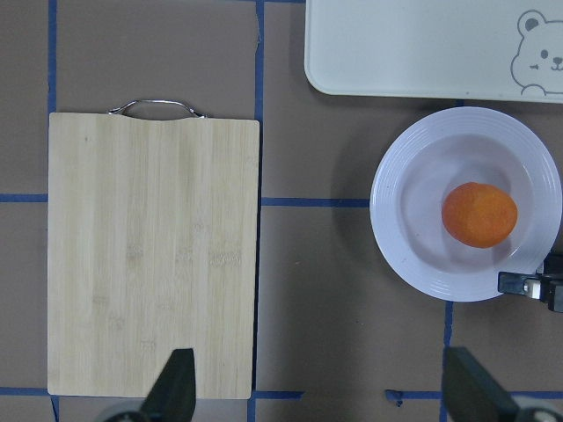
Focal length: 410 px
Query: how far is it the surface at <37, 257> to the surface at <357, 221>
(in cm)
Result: 38.4 cm.
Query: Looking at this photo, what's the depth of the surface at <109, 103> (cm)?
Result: 47.4 cm.
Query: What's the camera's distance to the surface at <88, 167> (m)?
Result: 0.462 m.
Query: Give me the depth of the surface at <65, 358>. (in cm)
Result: 47.5 cm.
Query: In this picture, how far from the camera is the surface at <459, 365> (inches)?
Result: 5.2 in.
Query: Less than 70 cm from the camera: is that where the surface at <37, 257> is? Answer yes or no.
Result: Yes.
